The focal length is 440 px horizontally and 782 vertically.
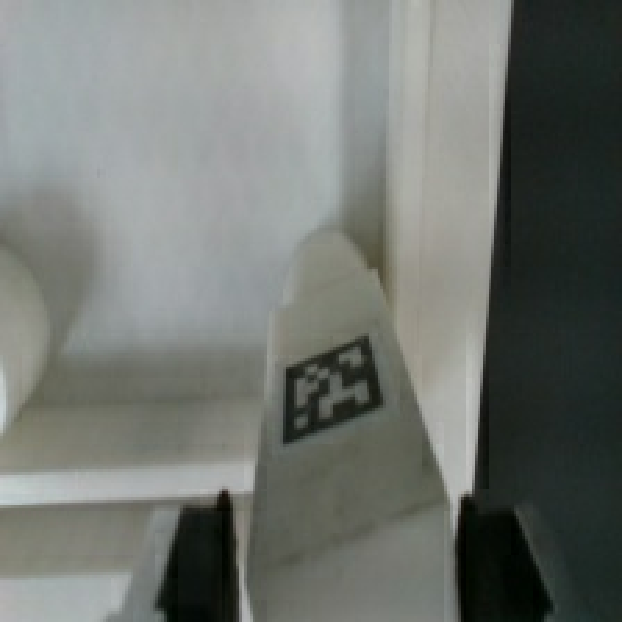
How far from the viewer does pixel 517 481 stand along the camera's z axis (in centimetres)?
17.9

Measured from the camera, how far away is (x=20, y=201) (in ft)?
0.480

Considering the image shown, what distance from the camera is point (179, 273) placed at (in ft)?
0.504

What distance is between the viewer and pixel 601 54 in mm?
145

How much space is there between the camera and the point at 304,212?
15.1 cm

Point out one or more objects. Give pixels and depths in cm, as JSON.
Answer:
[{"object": "bare bench", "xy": [570, 279], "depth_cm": 16.1}, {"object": "leg", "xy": [348, 417], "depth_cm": 8.7}]

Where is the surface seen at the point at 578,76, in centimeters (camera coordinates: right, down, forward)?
(8.8, -4.3, 14.6)

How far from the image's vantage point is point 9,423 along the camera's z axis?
0.467ft

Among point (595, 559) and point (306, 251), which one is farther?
point (595, 559)

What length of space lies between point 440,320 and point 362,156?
41 mm

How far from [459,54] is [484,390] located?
0.266 feet

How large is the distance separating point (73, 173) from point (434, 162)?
0.115 meters

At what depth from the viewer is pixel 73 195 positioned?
5.77 inches

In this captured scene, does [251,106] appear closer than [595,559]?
Yes

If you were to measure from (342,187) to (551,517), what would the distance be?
11.9 cm

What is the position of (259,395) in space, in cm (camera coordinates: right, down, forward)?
(-2.1, 1.9, 16.4)

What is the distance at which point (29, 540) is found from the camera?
0.508 ft

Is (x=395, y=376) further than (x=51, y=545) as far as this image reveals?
No
